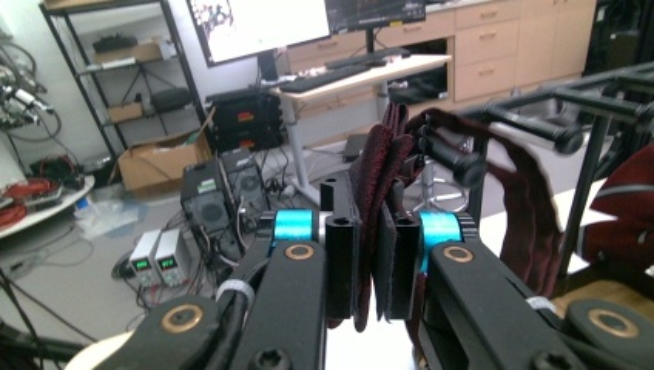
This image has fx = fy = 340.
In three-dimensional space, how far apart are the surface at (424, 265) and the surface at (51, 159)?
1. 10 feet 2. 14 feet 3. 7 feet
1

distance the surface at (73, 48) and the surface at (110, 201)
1. 12 feet 2. 4 feet 3. 8 feet 4. 5 feet
2

How far away from the viewer does the surface at (321, 97) sit?
1. 4 feet 2. 2 feet
1

So how far is the surface at (363, 168) from the surface at (173, 232)?
1. 3 feet 2. 5 feet
2

How far from the camera would you say the surface at (73, 48) is?
1. 14 feet 2. 4 feet 3. 8 feet 4. 2 feet
3

Need depth of the surface at (110, 201) from the camera.
1. 4 feet 2. 8 feet
2

Can you tell how much farther the camera is from the surface at (51, 159) than from the surface at (173, 232)?
1. 3 feet 2. 5 feet 3. 18 feet 4. 10 feet
1

Is it more than 0.2 feet from the camera to the surface at (424, 265)?
1. No 2. Yes
2

